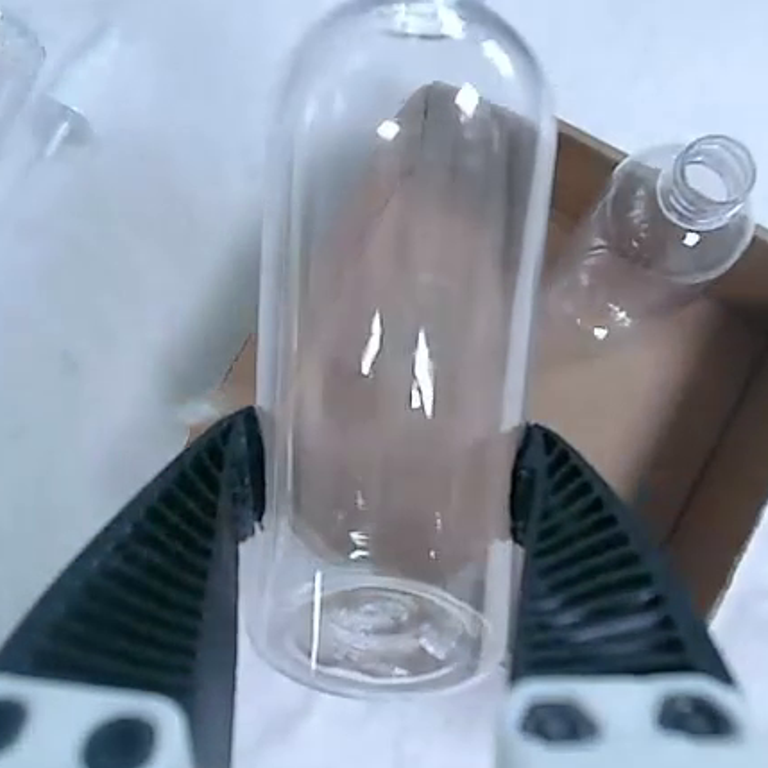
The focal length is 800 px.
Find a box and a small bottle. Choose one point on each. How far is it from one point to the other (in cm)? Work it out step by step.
Box: pixel (691, 416), depth ≈ 29.5 cm
Small bottle: pixel (668, 228), depth ≈ 20.3 cm
Offset across the image ≈ 6.7 cm
Depth offset = 29.5 − 20.3 = 9.2 cm
Straight-line distance = √(offset across the image² + depth offset²) = √(6.7² + 9.2²) = 11.4 cm
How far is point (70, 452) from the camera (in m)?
0.290
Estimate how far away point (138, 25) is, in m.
0.332
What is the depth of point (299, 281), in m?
0.125
